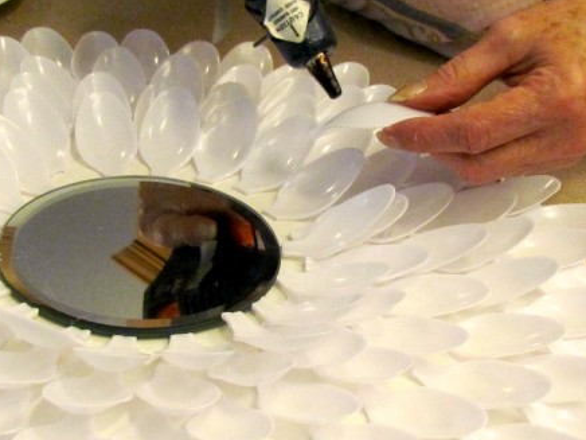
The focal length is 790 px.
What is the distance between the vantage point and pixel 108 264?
1.51ft

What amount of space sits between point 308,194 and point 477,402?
0.71 feet

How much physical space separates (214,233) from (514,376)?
20cm

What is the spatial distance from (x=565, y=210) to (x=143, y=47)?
36 cm

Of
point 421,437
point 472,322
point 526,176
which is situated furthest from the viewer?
point 526,176

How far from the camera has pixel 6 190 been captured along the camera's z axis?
0.51m

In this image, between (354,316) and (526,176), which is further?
(526,176)

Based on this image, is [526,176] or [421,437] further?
[526,176]

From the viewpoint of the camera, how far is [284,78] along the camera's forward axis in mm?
641

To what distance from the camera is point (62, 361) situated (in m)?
0.39

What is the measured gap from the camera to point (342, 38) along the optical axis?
2.76 ft

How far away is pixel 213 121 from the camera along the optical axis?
1.98 feet

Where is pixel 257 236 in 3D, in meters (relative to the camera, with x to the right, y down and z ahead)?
(-0.02, 0.01, 0.51)

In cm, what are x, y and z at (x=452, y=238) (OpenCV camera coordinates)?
(10, 1, 49)

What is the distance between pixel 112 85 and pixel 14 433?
0.32 meters

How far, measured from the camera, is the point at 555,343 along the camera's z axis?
0.44 metres

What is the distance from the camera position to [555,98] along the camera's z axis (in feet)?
1.73

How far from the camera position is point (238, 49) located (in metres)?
0.67

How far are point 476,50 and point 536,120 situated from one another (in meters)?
0.07

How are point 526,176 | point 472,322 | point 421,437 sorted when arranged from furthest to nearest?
point 526,176
point 472,322
point 421,437

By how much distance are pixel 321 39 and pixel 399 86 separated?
0.80ft

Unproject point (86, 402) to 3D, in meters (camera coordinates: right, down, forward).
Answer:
(-0.09, 0.08, 0.35)

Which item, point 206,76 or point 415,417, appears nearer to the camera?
point 415,417
